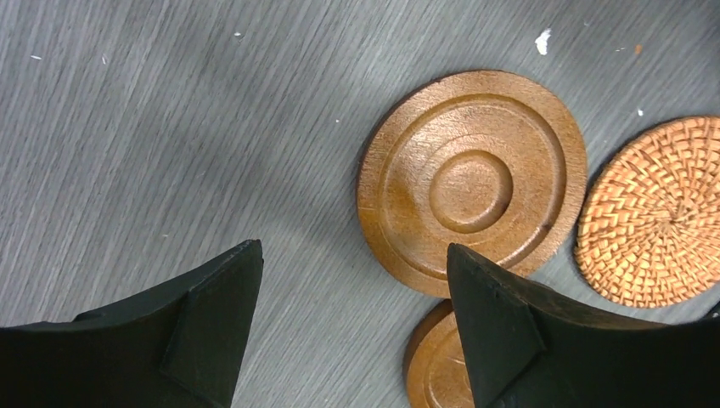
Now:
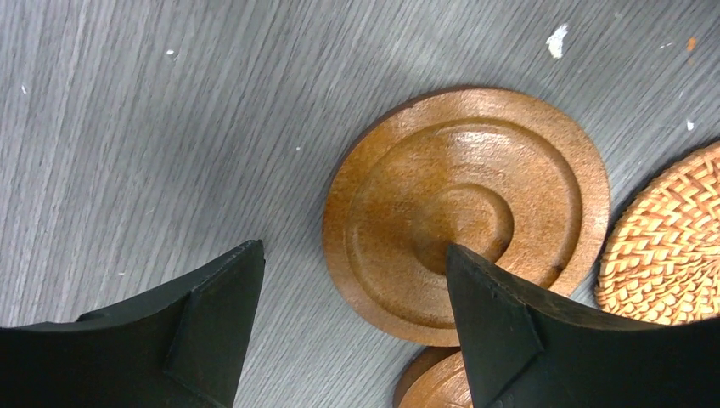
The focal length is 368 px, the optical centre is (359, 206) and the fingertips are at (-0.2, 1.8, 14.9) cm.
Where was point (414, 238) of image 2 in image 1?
[431, 199]
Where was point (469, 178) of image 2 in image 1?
[479, 146]
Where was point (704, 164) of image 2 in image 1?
[652, 142]
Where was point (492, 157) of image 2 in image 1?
[497, 129]
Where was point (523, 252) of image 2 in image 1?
[519, 212]
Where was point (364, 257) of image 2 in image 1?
[390, 212]
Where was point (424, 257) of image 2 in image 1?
[439, 215]
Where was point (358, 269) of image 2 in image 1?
[385, 224]
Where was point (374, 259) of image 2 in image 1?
[398, 215]
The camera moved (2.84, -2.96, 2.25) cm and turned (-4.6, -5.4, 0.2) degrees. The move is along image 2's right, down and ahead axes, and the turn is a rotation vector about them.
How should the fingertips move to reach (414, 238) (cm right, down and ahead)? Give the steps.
Same point in image 1: (431, 199)
Lens distortion: small
Without the rotation = (431, 199) rotated by (4.6, 5.4, -0.2) degrees = (468, 168)
Parallax in y = 168 - 238 = -70 px
Pixels from centre = 168 - 206 = -38 px
Depth = (focal length * move down - pixels from centre * move ahead) / parallax = (368 * (-2.96) - (-38) * 2.25) / (-70) = (-1089.28 - (-85.5)) / (-70) = -1003.78 / (-70) = 14.3 cm
Right of the camera = (x - centre x) * depth / focal length = (414 - 359) * 14.3 / 368 = 2.1 cm
Down from the camera = (y - centre y) * depth / focal length = (238 - 206) * 14.3 / 368 = 1.2 cm
From the fingertips = (right, down, depth) - fingertips = (2.1, 1.2, 14.3) - (-0.2, 1.8, 14.9) = (2.3, -0.6, -0.6) cm
Between the fingers? maybe
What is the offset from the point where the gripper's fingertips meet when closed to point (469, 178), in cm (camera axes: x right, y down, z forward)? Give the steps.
Same point in image 1: (479, 146)
Lens distortion: small
Without the rotation = (479, 146) rotated by (4.6, 5.4, -0.2) degrees = (521, 112)
Parallax in y = 112 - 178 = -66 px
Pixels from centre = 112 - 206 = -94 px
Depth = (focal length * move down - pixels from centre * move ahead) / parallax = (368 * (-2.96) - (-94) * 2.25) / (-66) = (-1089.28 - (-211.5)) / (-66) = -877.78 / (-66) = 13.3 cm
Right of the camera = (x - centre x) * depth / focal length = (469 - 359) * 13.3 / 368 = 4.0 cm
Down from the camera = (y - centre y) * depth / focal length = (178 - 206) * 13.3 / 368 = -1.0 cm
From the fingertips = (right, down, depth) - fingertips = (4.0, -1.0, 13.3) - (-0.2, 1.8, 14.9) = (4.2, -2.8, -1.6) cm
Between the fingers? no
